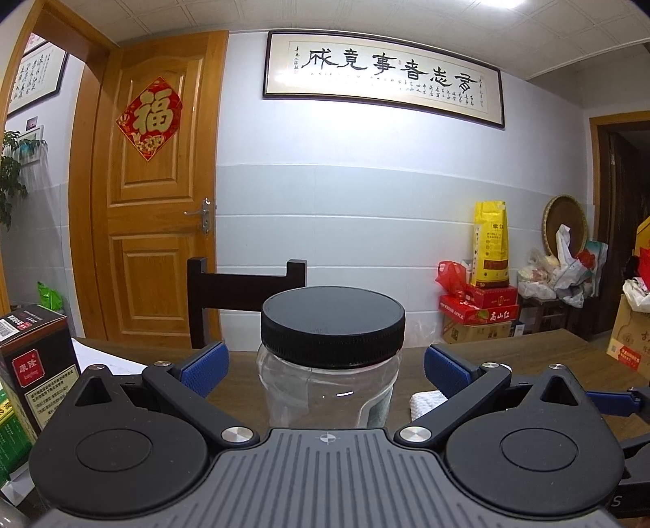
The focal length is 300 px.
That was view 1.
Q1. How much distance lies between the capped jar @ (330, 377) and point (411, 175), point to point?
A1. 1.748 m.

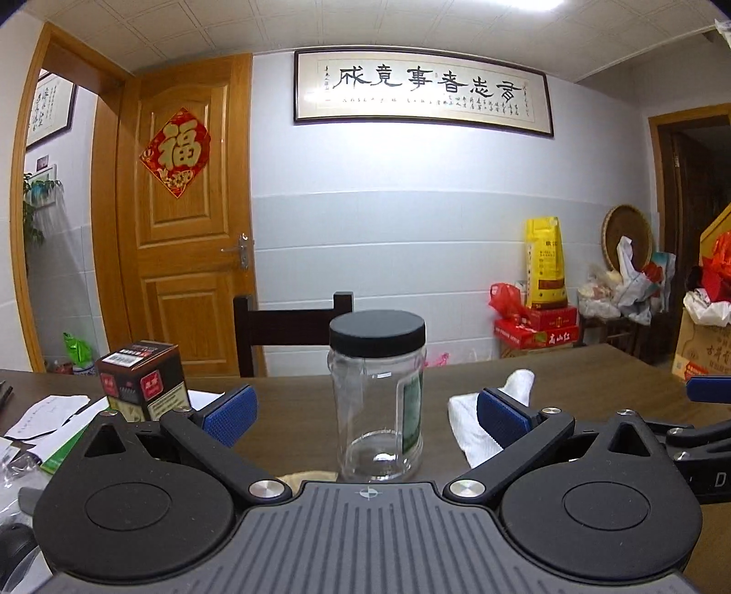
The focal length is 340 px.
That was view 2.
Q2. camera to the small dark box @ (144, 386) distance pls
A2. 0.245 m.

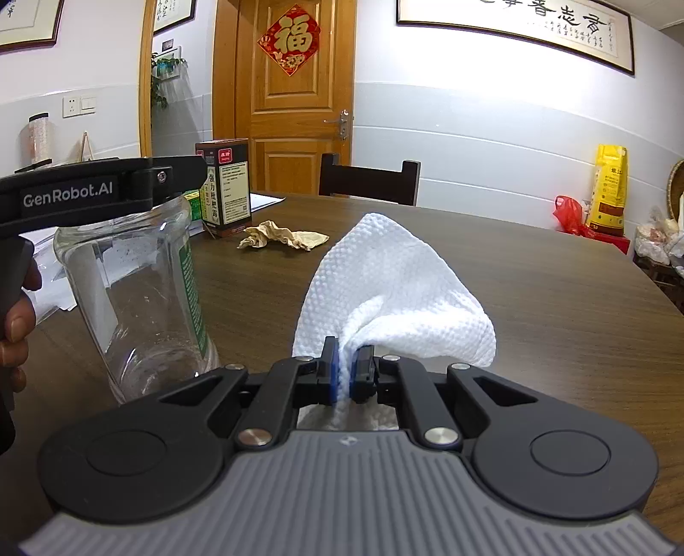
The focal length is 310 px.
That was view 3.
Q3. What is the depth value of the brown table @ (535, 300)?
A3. 0.336 m.

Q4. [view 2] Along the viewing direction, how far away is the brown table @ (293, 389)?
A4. 0.528 m.

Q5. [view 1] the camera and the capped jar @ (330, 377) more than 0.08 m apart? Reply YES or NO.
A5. YES.

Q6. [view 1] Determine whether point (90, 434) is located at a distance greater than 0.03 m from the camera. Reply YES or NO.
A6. YES.

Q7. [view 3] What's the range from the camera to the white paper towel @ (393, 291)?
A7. 0.154 m.

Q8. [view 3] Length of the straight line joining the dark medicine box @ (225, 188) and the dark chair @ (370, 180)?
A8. 0.793 m.

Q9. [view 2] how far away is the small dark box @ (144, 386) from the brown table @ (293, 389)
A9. 0.299 m.

